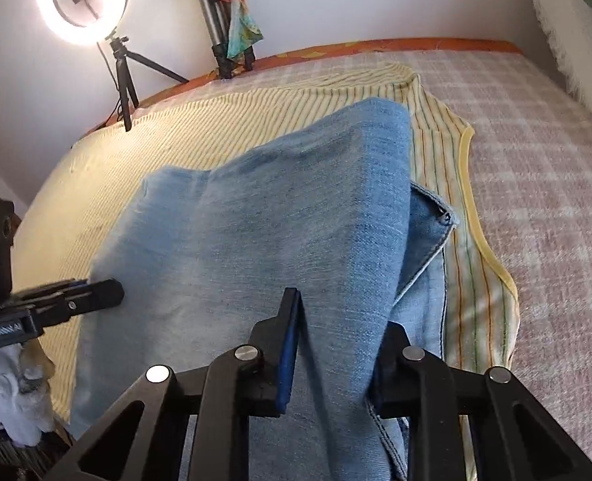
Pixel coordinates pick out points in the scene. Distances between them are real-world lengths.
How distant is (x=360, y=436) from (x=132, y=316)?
16.7 cm

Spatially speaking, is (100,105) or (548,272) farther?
(100,105)

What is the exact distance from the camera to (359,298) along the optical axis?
0.097 meters

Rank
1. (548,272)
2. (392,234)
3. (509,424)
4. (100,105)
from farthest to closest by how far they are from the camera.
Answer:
(100,105) > (548,272) > (392,234) > (509,424)

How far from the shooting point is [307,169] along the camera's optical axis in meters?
0.166

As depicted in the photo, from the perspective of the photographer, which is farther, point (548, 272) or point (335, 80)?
point (335, 80)

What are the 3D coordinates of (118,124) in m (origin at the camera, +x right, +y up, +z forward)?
(-0.402, 0.248, 0.530)

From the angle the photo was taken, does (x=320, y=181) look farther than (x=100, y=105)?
No

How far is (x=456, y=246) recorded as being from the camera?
0.578 ft

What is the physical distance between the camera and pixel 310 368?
0.096 m

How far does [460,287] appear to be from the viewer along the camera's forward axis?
160 mm

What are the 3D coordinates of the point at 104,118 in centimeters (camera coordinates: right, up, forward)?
(-55.0, 32.9, 64.3)

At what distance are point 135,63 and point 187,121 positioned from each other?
32.0 cm

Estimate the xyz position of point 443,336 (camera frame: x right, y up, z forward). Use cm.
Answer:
(8.3, -5.6, 14.6)

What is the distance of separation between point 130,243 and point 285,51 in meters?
0.472

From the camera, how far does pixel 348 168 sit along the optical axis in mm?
140

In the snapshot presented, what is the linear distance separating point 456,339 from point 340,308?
0.313 ft

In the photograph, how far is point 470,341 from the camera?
0.139 m

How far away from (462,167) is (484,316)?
129 millimetres

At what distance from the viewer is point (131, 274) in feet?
0.627

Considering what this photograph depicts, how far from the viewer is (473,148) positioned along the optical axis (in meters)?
0.222

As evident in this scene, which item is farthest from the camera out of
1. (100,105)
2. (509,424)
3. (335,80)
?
(100,105)

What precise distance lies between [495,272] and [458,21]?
19.19 inches
